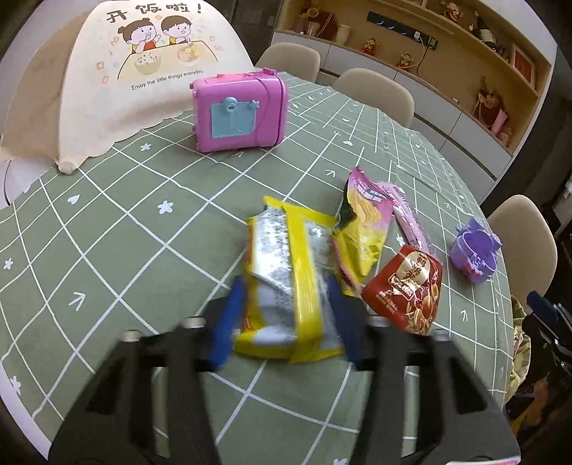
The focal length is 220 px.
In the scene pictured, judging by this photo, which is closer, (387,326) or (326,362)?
(387,326)

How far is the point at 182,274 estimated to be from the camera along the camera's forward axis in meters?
0.126

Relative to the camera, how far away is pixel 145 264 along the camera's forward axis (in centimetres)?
12.2

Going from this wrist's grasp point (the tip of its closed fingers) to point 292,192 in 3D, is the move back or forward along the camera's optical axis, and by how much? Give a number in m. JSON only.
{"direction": "forward", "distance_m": 0.069}

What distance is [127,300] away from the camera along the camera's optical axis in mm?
104

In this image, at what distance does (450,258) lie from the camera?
7.80 inches

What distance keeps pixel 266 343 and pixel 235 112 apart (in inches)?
7.31

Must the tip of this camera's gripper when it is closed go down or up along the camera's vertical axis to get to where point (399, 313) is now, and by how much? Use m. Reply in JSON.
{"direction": "down", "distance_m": 0.024}

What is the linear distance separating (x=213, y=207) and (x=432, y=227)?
0.251 m

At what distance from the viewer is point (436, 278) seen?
14.5 cm

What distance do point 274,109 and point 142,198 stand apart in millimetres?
146

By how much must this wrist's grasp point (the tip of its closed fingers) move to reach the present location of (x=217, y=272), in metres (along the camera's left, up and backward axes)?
(0.042, 0.007, -0.003)

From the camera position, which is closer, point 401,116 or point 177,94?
point 177,94

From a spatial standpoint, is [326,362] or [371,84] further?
[371,84]

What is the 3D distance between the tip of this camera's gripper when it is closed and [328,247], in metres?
0.037

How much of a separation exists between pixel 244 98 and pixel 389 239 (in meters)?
0.188

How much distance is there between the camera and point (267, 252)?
123mm

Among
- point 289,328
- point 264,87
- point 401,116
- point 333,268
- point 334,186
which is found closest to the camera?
point 289,328

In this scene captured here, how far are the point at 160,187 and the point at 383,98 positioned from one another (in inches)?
38.53

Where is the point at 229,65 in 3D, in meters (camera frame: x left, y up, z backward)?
(0.093, 0.276, -0.291)

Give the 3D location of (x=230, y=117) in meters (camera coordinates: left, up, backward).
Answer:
(0.050, 0.102, -0.181)

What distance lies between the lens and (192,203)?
164mm

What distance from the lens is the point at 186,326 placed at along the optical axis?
74mm

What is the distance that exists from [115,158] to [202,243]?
156 mm

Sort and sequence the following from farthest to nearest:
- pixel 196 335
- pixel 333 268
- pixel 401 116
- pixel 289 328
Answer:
pixel 401 116 → pixel 333 268 → pixel 289 328 → pixel 196 335

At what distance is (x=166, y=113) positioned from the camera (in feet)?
0.808

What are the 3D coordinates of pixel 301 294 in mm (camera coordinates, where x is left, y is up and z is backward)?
(-9, -33, -107)
